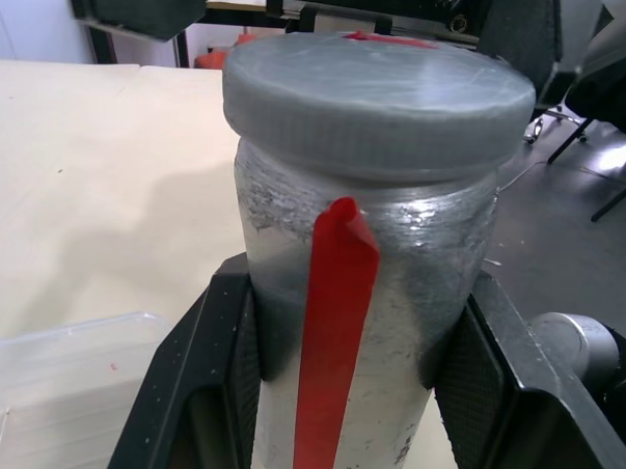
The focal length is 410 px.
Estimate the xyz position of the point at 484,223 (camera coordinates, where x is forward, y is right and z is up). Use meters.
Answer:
(0.064, 0.027, 0.002)

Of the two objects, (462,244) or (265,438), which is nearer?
(462,244)

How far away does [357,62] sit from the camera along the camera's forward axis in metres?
0.064

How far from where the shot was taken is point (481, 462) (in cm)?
6.5

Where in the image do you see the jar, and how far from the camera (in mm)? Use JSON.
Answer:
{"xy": [354, 297], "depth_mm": 61}

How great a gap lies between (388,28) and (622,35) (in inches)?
7.48

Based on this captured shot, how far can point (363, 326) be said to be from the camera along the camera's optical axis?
0.064 metres

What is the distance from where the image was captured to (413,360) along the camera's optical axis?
0.071 m

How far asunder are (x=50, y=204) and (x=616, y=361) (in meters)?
0.517

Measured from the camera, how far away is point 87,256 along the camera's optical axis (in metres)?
0.321

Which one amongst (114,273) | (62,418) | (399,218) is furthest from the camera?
(114,273)

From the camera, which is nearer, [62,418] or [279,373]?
[279,373]

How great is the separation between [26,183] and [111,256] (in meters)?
0.157

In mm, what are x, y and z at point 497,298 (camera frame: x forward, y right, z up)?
(72, 32, -11)

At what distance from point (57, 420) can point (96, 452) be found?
3.1cm

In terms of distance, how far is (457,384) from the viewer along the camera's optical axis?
0.242 ft

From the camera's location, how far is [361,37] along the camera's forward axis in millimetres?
78

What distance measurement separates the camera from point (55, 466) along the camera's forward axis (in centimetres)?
20.2
